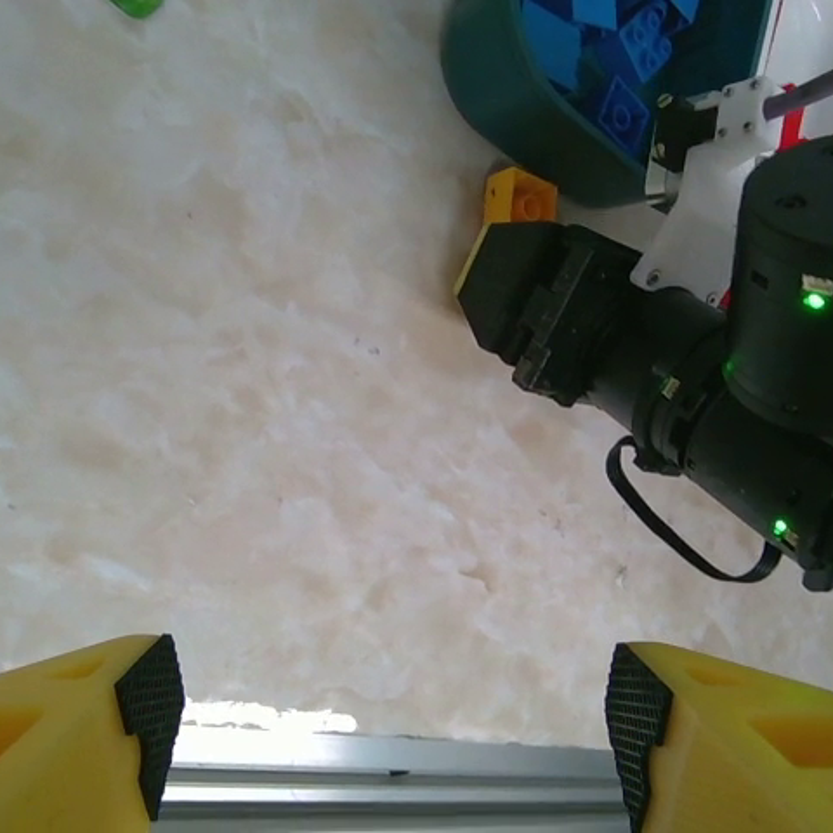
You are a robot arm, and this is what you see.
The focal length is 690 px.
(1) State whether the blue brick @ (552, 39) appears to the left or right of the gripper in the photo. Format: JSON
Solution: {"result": "right"}
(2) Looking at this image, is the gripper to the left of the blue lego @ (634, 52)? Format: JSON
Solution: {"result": true}
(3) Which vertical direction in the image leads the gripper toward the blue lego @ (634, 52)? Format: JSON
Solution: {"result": "up"}
